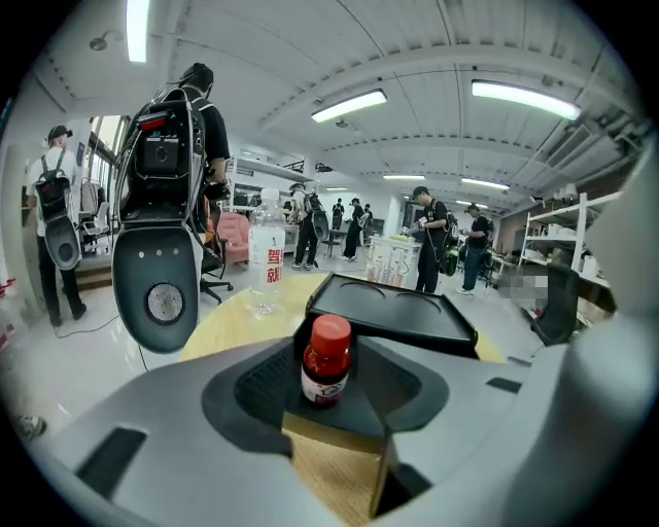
1. pixel 280,243 further than 0.43 metres from cam
Answer in JSON.
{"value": false}
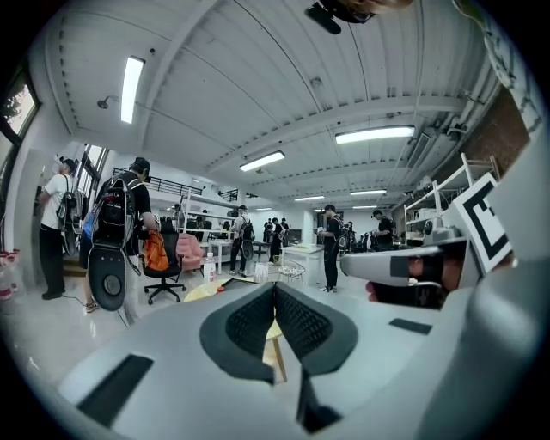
2. pixel 292,154 further than 6.1 metres from cam
Answer in JSON.
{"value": false}
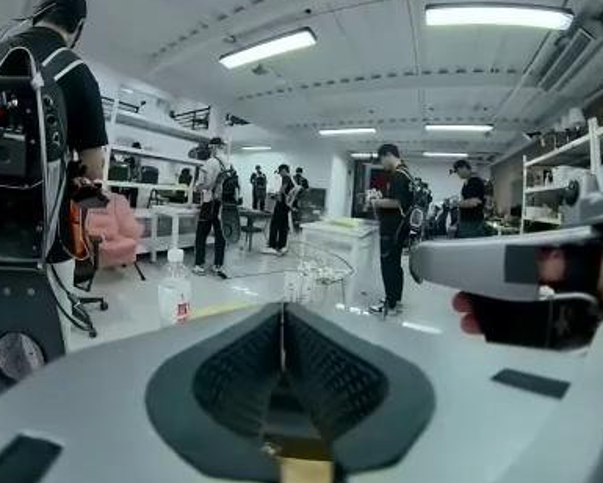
3. pixel 119,275 further than 1 metre from cam
Answer in JSON.
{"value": true}
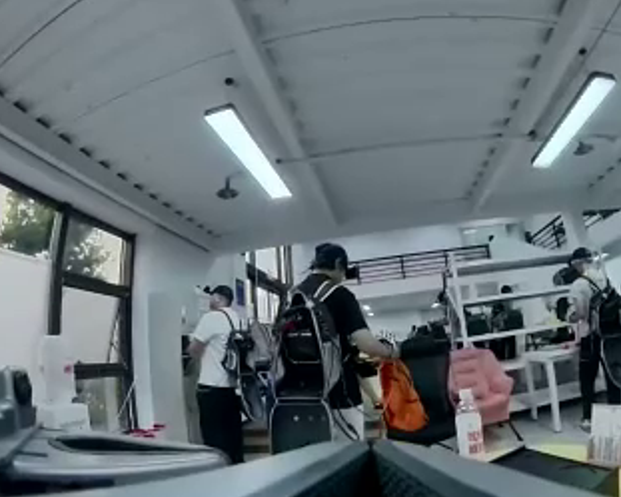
4. pixel 210,96 further than 5.4 metres from cam
Answer in JSON.
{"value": false}
